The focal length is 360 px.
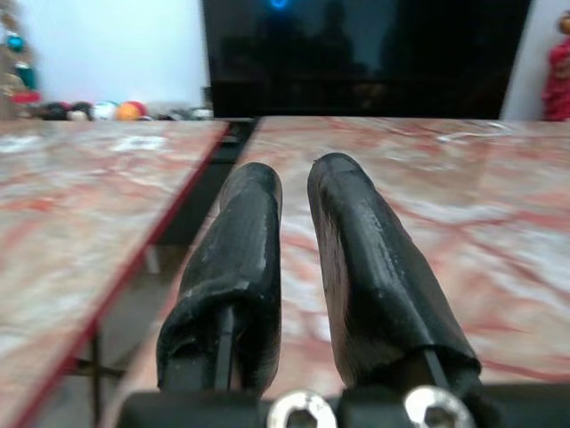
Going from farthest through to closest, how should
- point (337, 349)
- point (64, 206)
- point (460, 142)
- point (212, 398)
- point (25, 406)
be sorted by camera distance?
point (460, 142)
point (64, 206)
point (25, 406)
point (337, 349)
point (212, 398)

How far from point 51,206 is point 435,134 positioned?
33.33 inches

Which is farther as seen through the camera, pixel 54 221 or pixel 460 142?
pixel 460 142

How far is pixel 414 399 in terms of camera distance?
0.064 metres

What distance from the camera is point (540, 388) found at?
0.215 ft

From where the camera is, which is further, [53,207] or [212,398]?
[53,207]

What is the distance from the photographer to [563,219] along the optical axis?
1.636 ft

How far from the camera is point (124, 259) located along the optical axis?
426 mm

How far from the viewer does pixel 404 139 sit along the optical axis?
860mm

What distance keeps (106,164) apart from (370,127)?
645mm

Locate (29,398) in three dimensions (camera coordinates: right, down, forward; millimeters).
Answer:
(-187, 139, 266)

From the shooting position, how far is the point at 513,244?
1.432ft

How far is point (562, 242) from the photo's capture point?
17.52 inches

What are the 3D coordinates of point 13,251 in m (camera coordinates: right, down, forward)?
(-0.331, 0.050, 0.440)

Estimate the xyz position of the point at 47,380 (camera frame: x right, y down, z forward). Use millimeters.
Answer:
(-183, 132, 279)

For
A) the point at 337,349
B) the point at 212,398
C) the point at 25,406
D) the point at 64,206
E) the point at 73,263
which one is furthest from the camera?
the point at 64,206

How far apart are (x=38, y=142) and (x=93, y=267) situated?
660 millimetres

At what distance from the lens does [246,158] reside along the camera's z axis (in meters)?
0.727

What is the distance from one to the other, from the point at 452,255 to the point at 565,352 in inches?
5.59

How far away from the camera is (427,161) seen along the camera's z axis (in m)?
0.717

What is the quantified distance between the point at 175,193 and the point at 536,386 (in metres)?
0.580

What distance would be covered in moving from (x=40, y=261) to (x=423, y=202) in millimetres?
515

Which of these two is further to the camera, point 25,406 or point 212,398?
point 25,406
